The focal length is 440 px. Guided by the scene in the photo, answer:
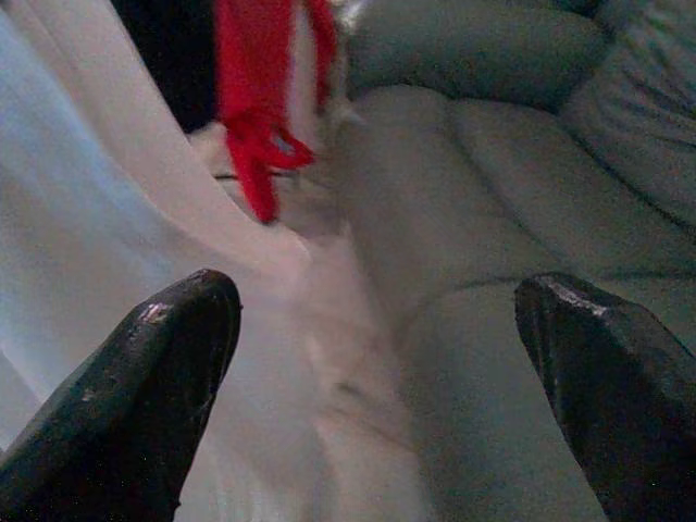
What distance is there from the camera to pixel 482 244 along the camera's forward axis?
54.3cm

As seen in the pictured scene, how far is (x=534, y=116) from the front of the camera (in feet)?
2.728

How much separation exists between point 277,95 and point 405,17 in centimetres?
29.5

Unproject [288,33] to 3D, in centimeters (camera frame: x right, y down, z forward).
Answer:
(-10.8, -40.9, 80.1)

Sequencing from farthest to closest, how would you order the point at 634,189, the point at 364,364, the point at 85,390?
the point at 364,364, the point at 634,189, the point at 85,390

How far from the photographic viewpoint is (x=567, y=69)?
88.5 cm

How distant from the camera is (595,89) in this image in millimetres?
848

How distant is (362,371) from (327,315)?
0.143 m

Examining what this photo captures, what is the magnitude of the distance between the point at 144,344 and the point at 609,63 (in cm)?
101.8

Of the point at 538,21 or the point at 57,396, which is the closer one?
the point at 57,396

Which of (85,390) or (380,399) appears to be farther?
(380,399)

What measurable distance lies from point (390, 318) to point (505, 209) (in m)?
0.236

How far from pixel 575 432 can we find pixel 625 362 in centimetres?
2.0

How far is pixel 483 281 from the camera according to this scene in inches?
19.72

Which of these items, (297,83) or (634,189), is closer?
(634,189)

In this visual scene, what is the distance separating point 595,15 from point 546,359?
1.096m

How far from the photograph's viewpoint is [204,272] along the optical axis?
95 mm

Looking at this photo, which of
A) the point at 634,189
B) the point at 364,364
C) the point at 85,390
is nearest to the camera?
the point at 85,390

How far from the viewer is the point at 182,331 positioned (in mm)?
74

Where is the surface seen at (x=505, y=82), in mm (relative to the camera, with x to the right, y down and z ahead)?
(322, -356, 894)

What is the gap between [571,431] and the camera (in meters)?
0.080

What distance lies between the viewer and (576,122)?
81.8 centimetres

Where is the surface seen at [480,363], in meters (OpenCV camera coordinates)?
(0.133, 0.108, 0.439)
